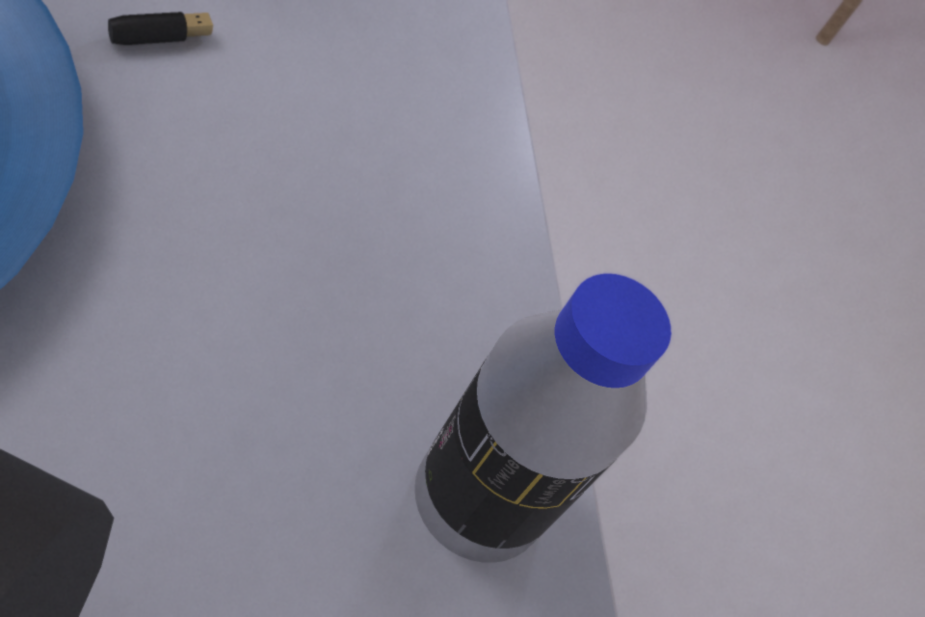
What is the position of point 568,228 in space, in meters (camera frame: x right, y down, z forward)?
(0.155, -0.116, 1.512)

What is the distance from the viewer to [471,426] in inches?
12.84

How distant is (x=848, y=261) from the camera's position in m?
1.652

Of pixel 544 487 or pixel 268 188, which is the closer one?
pixel 544 487

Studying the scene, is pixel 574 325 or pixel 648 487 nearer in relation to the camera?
pixel 574 325

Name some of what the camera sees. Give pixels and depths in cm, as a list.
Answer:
- plug (158, 27): 45.2 cm

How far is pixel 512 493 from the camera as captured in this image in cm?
32.7

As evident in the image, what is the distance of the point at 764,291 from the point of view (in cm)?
156.1

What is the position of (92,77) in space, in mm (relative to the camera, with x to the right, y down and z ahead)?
(-157, -98, 441)

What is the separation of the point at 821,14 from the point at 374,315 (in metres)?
1.842

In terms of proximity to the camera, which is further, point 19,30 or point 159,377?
point 19,30

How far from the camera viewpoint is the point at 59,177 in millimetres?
381

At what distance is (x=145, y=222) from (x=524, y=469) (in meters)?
0.192

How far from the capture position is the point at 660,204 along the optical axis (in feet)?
5.234

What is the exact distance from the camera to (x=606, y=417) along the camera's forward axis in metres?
0.299

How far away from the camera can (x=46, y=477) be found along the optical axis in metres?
0.151

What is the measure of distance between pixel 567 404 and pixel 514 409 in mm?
17

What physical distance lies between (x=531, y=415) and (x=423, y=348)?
122 millimetres
